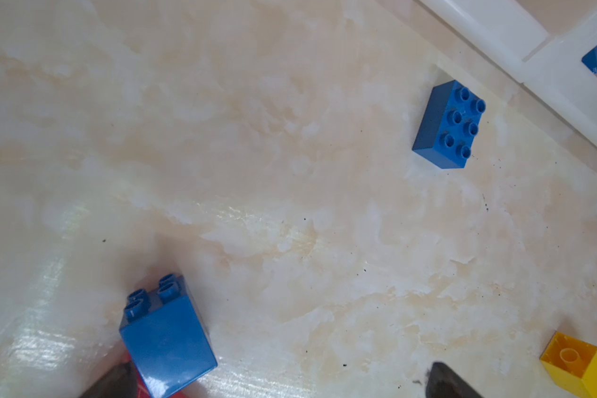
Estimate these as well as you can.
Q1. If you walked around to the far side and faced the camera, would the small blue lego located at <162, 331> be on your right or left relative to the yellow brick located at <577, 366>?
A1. right

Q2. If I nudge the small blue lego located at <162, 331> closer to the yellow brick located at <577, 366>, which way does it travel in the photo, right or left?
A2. right

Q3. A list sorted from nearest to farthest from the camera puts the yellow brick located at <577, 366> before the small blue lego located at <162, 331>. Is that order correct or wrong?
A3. wrong

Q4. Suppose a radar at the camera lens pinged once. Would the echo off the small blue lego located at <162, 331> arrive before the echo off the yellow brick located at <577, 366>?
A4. yes

